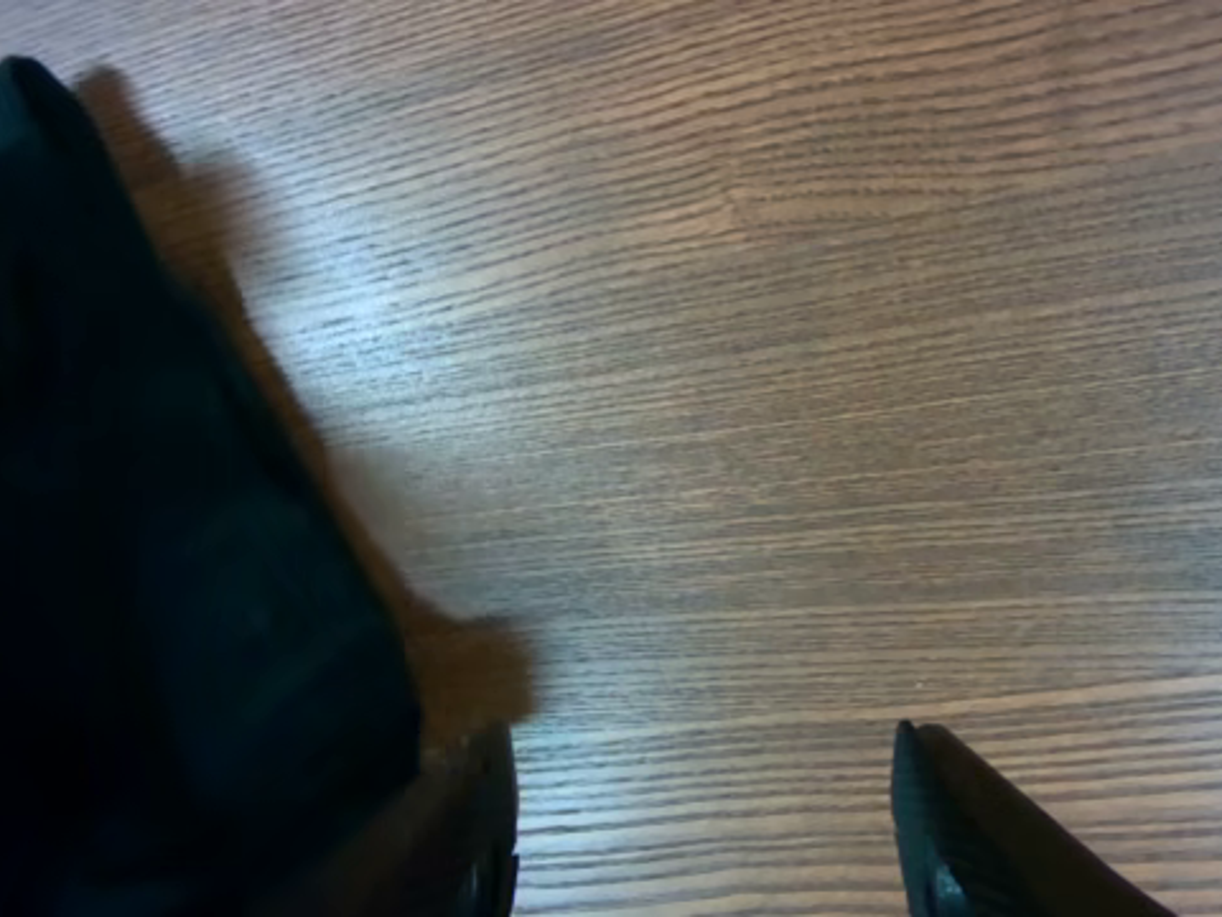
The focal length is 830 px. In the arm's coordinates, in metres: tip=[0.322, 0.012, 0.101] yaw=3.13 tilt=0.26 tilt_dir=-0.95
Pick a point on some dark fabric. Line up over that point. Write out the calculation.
Dark fabric: at (166, 724)
Where the gripper would land: (797, 498)
Error right in the picture ~ -0.172 m
Error up in the picture ~ -0.069 m
Picture right, in the arm's axes = (cos(yaw), sin(yaw)) = (cos(3.13), sin(3.13)) = (-1.000, 0.012)
Picture up, in the arm's axes = (-sin(yaw), cos(yaw)) = (-0.012, -1.000)
Move = error right * picture right + error up * picture up = -0.172 * (-1.000, 0.012) + (-0.069) * (-0.012, -1.000) = (0.173, 0.067) m
Target = tip + move = (0.322, 0.012) + (0.173, 0.067) = (0.495, 0.079) m
Length of the move = sqrt(0.173**2 + 0.067**2) = 0.186 m
Lined up to begin with (within 0.02 m)? 0.186 >= 0.02, so no
